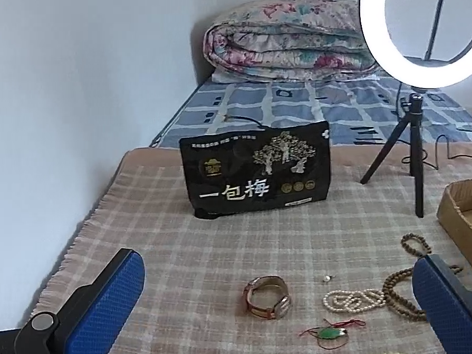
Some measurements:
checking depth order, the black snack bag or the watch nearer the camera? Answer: the watch
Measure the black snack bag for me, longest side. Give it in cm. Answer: 23.3 centimeters
